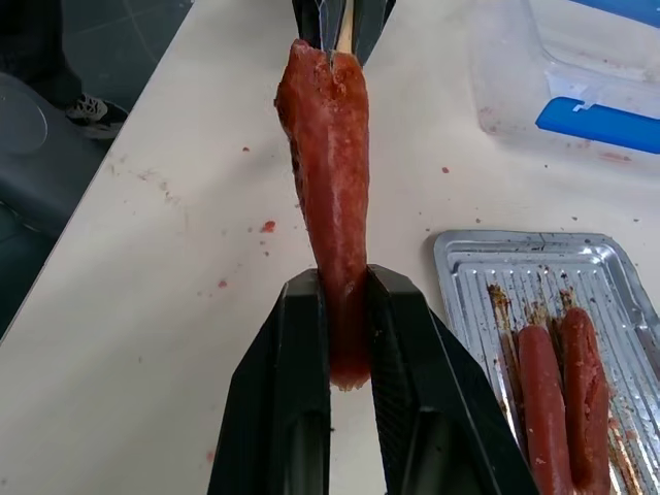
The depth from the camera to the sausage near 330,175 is 9.2cm.
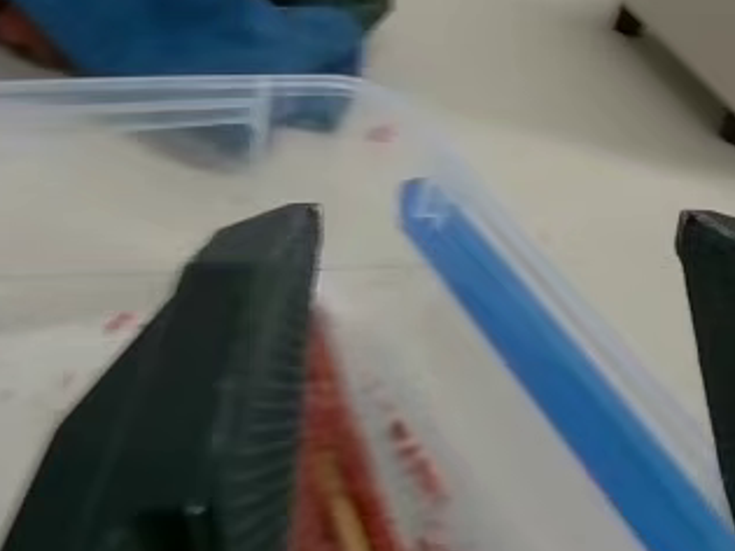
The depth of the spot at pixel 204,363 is 7.0cm.
